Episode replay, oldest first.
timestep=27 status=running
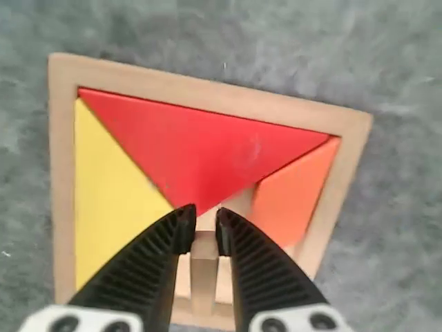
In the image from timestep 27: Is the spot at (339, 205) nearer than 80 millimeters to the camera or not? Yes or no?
no
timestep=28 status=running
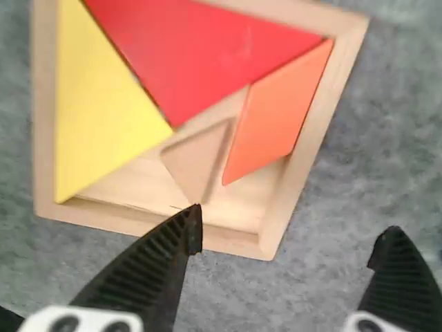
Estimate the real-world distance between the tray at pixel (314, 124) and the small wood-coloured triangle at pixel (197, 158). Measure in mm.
The vector from the tray at pixel (314, 124) to the small wood-coloured triangle at pixel (197, 158) has a length of 55 millimeters.
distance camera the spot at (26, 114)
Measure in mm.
The picture puts the spot at (26, 114) at a depth of 139 millimeters.
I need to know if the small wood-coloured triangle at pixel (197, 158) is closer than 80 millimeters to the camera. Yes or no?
no
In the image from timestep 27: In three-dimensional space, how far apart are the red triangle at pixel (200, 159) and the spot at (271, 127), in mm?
The actual distance between the red triangle at pixel (200, 159) and the spot at (271, 127) is close to 31 millimeters.
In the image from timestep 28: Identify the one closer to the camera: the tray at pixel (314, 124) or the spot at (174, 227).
Between the spot at (174, 227) and the tray at pixel (314, 124), the nearer to the camera turns out to be the spot at (174, 227).
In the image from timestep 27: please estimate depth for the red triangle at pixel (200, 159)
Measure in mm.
The scene depth at the red triangle at pixel (200, 159) is 125 millimeters.
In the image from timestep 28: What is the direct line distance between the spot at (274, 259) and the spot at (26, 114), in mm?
The distance of the spot at (274, 259) from the spot at (26, 114) is about 142 millimeters.
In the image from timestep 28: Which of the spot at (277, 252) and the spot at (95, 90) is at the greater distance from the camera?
Between the spot at (277, 252) and the spot at (95, 90), the greater distance from the camera belongs to the spot at (277, 252).
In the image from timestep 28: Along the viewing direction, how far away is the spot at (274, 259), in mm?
The spot at (274, 259) sits 174 millimeters from the camera.
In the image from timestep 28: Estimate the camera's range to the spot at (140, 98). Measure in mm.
The spot at (140, 98) has a depth from the camera of 126 millimeters.
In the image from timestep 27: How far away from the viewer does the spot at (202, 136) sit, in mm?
Seen from the camera, the spot at (202, 136) lies at a depth of 122 millimeters.
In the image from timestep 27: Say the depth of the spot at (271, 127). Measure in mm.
Along the camera's viewing axis, the spot at (271, 127) is 122 millimeters out.
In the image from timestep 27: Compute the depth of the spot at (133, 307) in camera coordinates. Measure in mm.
The camera sees the spot at (133, 307) at a depth of 78 millimeters.
